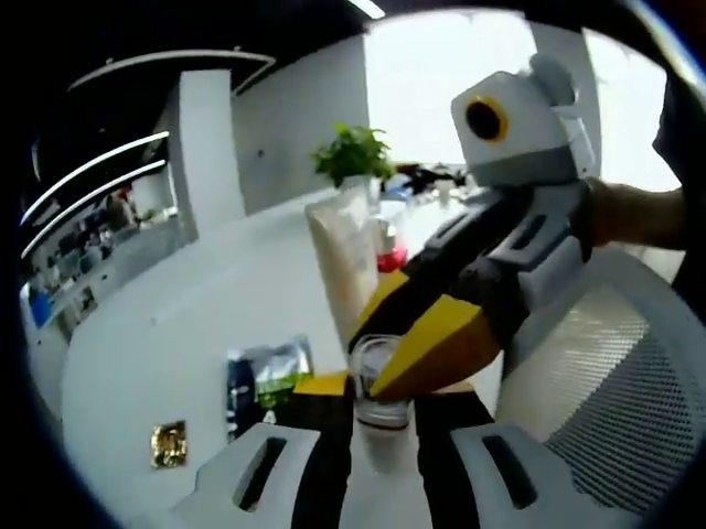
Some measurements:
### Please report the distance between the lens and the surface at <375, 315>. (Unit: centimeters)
11.2 centimeters

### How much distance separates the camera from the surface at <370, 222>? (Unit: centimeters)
16.0 centimeters

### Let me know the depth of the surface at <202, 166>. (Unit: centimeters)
183.1 centimeters

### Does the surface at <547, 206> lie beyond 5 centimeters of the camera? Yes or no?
yes

